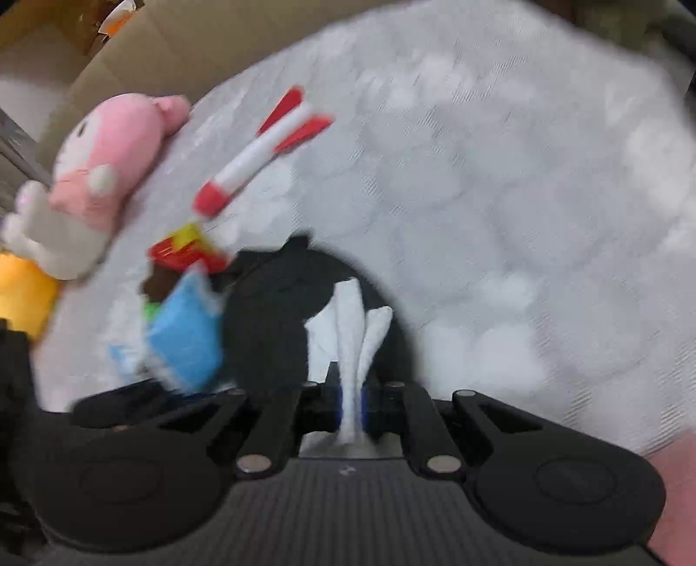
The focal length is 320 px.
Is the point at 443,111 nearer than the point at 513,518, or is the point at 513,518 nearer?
the point at 513,518

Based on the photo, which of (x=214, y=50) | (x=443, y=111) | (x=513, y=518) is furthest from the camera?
(x=214, y=50)

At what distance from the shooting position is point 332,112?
1.051ft

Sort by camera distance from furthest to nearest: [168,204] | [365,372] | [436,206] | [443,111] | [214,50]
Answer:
[214,50] > [168,204] > [443,111] > [436,206] > [365,372]

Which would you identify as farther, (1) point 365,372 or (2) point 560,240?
(2) point 560,240

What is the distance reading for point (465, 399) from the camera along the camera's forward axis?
83mm

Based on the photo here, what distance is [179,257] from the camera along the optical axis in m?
0.224

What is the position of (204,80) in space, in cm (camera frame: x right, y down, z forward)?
(-35.6, -52.9, 60.7)

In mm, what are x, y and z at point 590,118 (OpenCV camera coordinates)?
(198, -146, 180)

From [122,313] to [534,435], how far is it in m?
0.421

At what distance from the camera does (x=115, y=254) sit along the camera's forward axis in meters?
0.422

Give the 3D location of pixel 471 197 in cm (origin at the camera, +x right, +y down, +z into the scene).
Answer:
(8.2, -6.7, 20.0)

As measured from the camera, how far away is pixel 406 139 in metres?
0.250

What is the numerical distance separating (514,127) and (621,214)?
0.111m

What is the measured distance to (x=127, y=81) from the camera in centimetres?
55.1

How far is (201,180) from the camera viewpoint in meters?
0.384

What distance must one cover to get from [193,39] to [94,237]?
0.510 m

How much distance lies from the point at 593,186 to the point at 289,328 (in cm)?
21.4

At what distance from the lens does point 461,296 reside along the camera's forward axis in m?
0.176

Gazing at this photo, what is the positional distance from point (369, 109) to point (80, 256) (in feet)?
1.629

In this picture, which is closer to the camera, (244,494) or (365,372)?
(244,494)

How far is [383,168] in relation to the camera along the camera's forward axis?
0.805 ft

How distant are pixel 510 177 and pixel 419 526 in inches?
8.52
